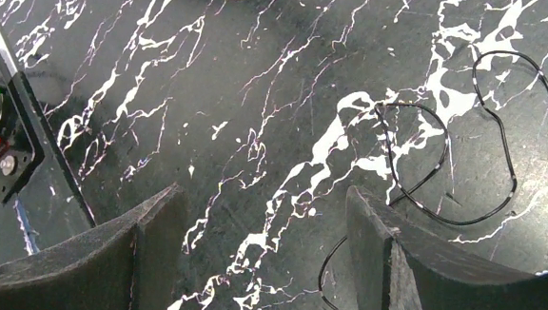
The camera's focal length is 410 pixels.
* **the spot at pixel (48,137) depth from viewpoint:** 392 millimeters
* **the spot at pixel (104,193) minus the spot at pixel (530,123) depth:** 146 millimeters
* **the spot at pixel (168,242) range from camera:** 130 millimeters
* **the spot at pixel (157,31) z distance from camera:** 339 millimeters
* **camera range to the spot at pixel (192,212):** 284 millimeters
* **real distance the spot at pixel (192,212) to the spot at pixel (104,193):** 96 millimeters
* **the spot at pixel (157,31) distance from the spot at pixel (371,67):** 191 millimeters
